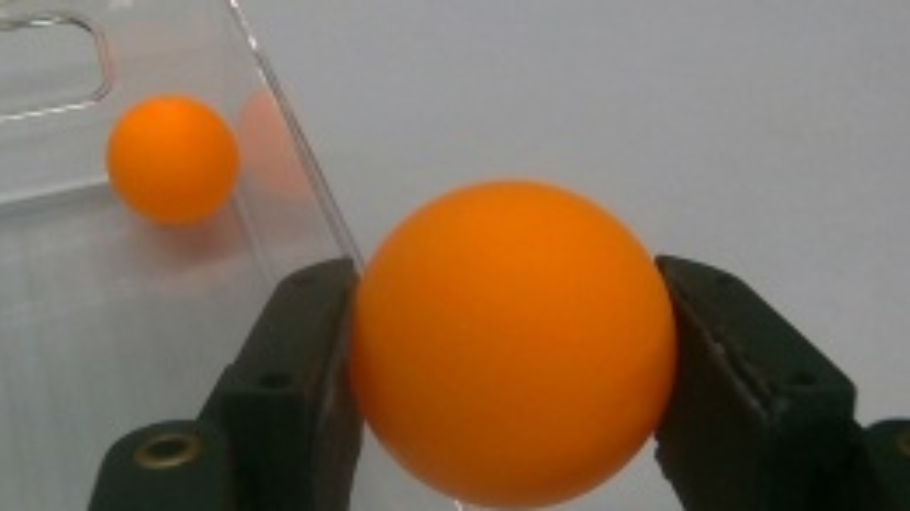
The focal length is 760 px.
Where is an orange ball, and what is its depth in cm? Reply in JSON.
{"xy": [516, 330], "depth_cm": 7.0}
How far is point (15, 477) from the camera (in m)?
0.204
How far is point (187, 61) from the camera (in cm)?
23.9
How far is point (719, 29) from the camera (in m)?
0.377
